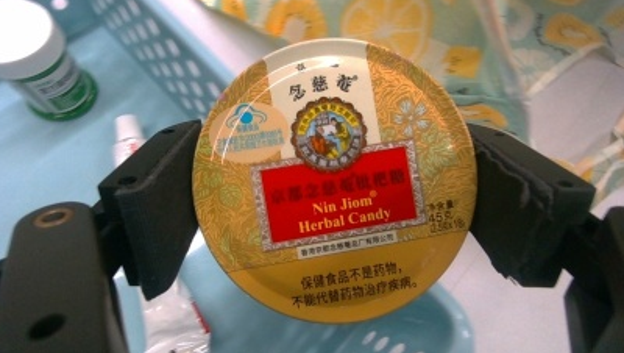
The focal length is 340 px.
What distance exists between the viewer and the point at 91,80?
20.8 cm

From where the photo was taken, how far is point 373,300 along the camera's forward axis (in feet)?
0.26

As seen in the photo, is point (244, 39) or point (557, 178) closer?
point (557, 178)

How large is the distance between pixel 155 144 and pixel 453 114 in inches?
2.81

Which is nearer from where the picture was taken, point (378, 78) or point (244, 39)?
point (378, 78)

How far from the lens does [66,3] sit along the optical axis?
0.21 m

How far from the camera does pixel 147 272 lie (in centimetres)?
6.9

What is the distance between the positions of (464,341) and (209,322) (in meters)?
0.13

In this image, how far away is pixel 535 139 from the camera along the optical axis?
25.5 cm

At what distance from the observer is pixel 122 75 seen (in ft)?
0.72

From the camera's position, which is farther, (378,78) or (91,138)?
(91,138)

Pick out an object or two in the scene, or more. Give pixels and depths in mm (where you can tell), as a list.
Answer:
- white-capped green bottle (33, 61): 160 mm
- round candy tin (334, 178): 77 mm
- small white tube (159, 299)

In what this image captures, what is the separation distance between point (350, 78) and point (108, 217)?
59mm

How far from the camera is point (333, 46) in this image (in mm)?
76

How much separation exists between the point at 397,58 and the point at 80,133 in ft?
0.67

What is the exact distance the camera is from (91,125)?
0.20m

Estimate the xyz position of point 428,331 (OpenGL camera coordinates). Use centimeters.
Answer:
(4.5, -6.0, -13.2)

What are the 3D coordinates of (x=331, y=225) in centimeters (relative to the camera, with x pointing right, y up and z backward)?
(0.4, -1.1, -7.8)
